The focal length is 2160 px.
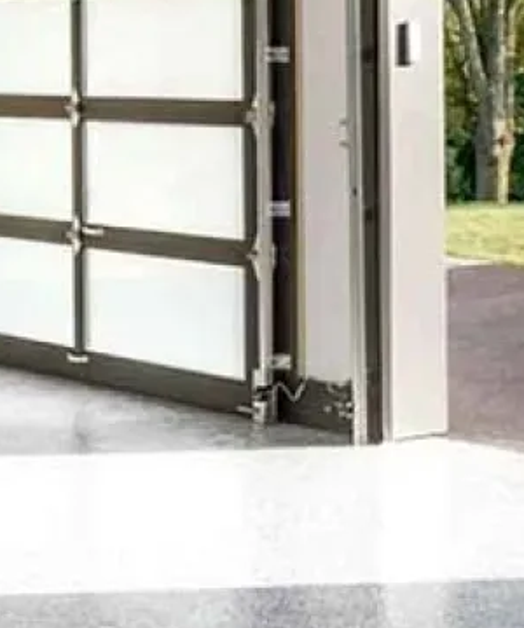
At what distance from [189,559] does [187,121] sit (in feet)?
9.09

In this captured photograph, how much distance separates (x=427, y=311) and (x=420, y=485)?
3.00ft

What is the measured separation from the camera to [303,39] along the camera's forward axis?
7.50m

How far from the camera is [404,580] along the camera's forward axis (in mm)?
5404

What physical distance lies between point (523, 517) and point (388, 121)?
164 cm

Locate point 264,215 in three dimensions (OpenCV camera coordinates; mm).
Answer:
(9, -349, 7650)

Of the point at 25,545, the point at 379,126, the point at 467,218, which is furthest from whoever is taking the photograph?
the point at 467,218

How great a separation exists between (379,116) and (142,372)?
1.71 meters

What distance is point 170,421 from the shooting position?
780 cm

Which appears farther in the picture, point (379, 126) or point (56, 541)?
point (379, 126)

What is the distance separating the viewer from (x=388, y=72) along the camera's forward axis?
717cm

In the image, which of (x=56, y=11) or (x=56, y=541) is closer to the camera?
(x=56, y=541)

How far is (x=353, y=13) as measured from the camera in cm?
716

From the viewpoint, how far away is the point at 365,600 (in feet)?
17.1

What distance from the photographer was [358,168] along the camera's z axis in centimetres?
719

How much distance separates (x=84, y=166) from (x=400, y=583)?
3.68 meters

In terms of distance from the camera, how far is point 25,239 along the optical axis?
9.03 meters

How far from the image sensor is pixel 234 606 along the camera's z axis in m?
5.16

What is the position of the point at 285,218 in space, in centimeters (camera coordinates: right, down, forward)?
(8, -34, 764)

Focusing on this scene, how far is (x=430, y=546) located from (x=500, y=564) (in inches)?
10.4

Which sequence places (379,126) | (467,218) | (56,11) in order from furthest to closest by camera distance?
(467,218)
(56,11)
(379,126)

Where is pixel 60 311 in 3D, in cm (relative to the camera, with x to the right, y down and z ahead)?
(-83, -1, 884)
